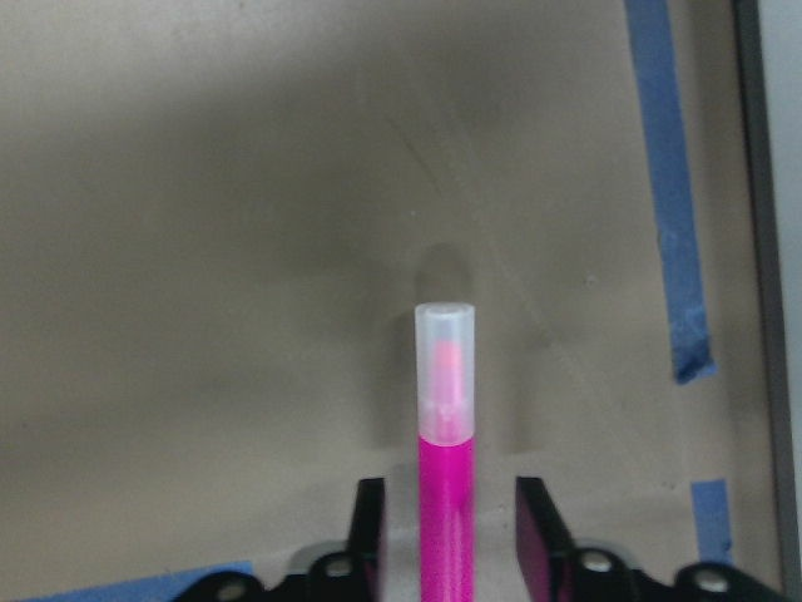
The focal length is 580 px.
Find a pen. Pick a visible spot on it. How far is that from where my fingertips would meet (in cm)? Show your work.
Where the fingertips would meet: at (449, 511), depth ~ 16.0 cm
Pen: at (444, 325), depth ~ 15.1 cm
Forward = object depth - fingertip depth = 15.1 - 16.0 = -0.9 cm
Right of the fingertips ~ -0.2 cm
Down from the fingertips ~ -5.2 cm
Total distance = sqrt(forward**2 + right**2 + down**2) = sqrt((-0.9)**2 + (-0.2)**2 + (-5.2)**2) = 5.3 cm
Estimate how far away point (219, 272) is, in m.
0.158
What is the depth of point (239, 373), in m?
0.164
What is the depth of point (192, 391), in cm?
16.5
